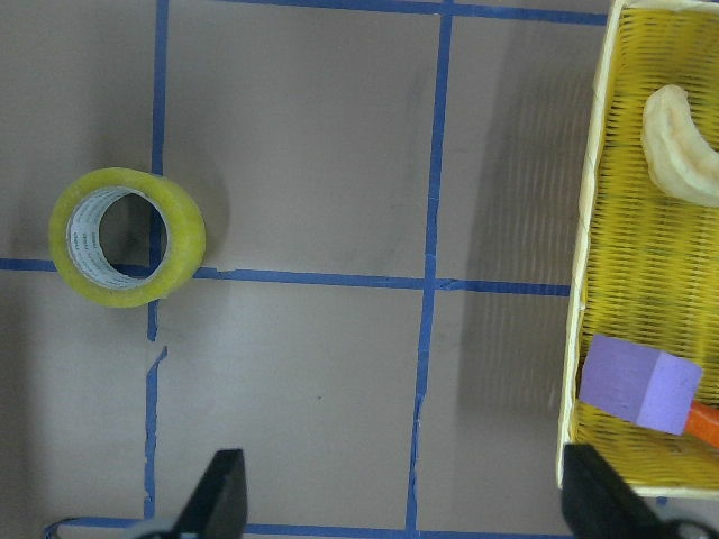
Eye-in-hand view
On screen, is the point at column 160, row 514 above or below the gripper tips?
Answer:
Below.
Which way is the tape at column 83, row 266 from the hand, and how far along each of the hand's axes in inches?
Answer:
Left by 9.3 in; up by 1.4 in; forward by 10.2 in.
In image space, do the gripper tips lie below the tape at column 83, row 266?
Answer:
Yes.
